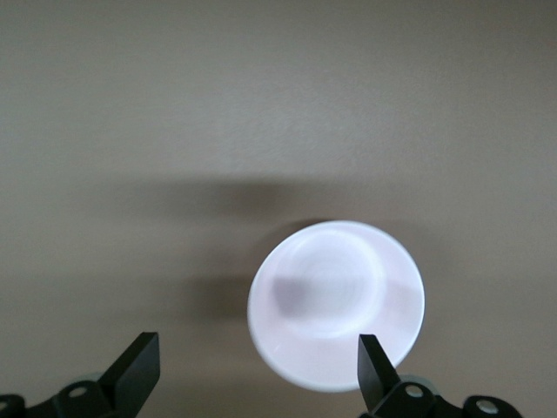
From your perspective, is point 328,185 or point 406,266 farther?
point 328,185

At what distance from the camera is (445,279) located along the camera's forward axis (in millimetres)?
277

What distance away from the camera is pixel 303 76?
0.25 m

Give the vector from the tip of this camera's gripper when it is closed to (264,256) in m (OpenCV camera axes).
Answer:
(-0.003, -0.027, 0.105)

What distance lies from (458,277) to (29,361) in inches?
14.09

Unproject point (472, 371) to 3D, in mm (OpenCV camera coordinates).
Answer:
(165, 137, 289)

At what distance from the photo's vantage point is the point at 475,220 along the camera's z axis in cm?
27.1

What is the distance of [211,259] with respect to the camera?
0.27m

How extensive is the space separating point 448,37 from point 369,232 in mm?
158

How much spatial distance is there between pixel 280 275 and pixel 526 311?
8.31 inches

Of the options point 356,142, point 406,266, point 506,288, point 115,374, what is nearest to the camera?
point 115,374

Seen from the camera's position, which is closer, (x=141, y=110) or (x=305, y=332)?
(x=141, y=110)

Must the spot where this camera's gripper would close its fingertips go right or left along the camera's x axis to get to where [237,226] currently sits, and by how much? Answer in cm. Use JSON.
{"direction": "left", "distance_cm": 2.4}

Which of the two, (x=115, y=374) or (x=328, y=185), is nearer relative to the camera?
(x=115, y=374)

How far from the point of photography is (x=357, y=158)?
0.26m

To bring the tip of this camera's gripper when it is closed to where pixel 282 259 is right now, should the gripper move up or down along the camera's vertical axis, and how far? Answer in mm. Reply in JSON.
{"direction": "up", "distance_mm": 26}

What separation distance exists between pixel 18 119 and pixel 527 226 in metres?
0.40

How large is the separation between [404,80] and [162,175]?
7.76 inches

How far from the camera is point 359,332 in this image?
10.78 inches

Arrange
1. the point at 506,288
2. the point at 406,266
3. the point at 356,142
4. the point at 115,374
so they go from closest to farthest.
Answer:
the point at 115,374
the point at 406,266
the point at 356,142
the point at 506,288

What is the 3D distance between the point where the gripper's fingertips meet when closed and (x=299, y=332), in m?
0.12

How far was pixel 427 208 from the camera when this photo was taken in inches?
10.55

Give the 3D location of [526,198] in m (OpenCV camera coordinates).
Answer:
(0.198, -0.011, 0.270)

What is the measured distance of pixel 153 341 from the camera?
0.14 m

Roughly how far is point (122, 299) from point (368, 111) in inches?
9.57

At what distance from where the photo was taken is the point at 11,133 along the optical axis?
0.813 feet

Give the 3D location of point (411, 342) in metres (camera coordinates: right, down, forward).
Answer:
(0.092, 0.092, 0.237)
